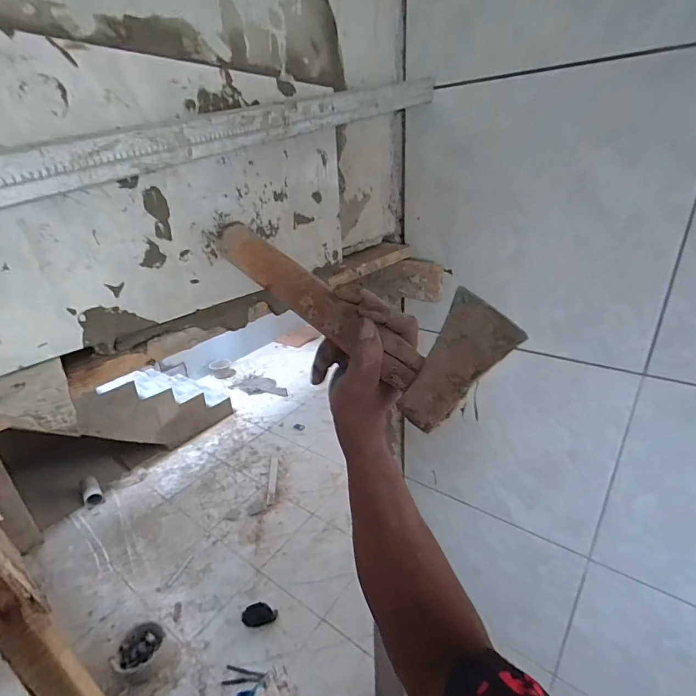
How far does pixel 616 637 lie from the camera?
81.1cm

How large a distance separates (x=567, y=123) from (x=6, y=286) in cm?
63.1

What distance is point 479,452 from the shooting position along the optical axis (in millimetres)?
827

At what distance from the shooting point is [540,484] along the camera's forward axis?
29.82 inches

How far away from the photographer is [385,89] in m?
0.503

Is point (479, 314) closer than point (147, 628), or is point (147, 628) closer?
point (479, 314)

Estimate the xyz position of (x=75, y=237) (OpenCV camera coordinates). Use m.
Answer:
(-0.204, -0.082, 0.294)

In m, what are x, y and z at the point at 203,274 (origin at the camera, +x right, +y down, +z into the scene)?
(-0.142, -0.072, 0.388)

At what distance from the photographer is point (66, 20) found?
10.89 inches

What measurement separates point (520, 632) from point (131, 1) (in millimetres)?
1302

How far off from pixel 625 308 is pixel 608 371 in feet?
0.365

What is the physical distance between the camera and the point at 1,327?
0.272m

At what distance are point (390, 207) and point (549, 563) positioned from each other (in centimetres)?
80.3

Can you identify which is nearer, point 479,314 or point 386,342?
point 479,314

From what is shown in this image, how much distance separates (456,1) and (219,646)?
275.8cm

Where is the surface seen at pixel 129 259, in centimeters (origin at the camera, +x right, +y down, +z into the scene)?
(-18.3, -7.4, 32.8)

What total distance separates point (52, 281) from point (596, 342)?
677 millimetres

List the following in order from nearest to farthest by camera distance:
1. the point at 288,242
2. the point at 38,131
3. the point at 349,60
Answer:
the point at 38,131 → the point at 288,242 → the point at 349,60

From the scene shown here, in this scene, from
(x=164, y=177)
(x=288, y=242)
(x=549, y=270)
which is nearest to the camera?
(x=164, y=177)

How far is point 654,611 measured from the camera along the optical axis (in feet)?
2.421

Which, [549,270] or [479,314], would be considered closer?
[479,314]

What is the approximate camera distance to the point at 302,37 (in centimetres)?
44.3

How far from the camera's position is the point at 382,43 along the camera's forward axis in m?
0.580
